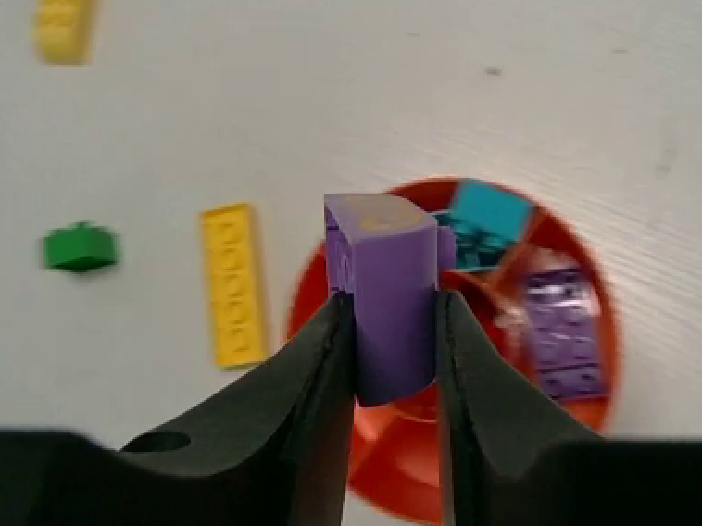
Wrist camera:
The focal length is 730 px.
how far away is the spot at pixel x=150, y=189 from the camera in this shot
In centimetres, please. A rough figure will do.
48 cm

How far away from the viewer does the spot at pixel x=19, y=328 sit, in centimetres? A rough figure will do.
49 cm

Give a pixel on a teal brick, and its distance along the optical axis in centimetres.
x=482, y=217, 31 cm

